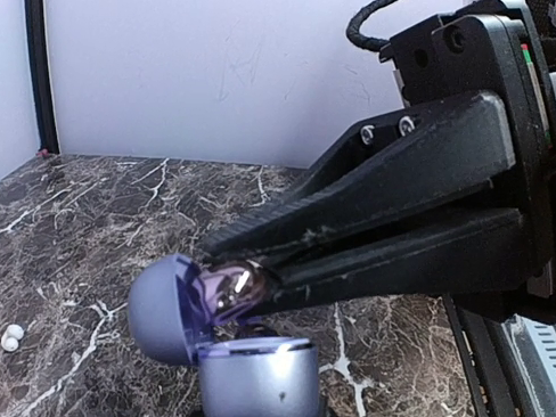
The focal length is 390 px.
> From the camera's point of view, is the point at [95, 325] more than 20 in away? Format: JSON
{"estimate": false}
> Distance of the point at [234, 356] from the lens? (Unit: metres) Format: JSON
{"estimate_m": 0.073}
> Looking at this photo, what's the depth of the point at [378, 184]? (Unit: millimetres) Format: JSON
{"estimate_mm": 85}
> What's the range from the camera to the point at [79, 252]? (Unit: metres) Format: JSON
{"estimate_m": 0.421}
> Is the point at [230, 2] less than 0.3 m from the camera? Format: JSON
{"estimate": false}
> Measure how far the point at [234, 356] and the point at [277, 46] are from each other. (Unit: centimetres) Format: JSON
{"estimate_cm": 65.8}
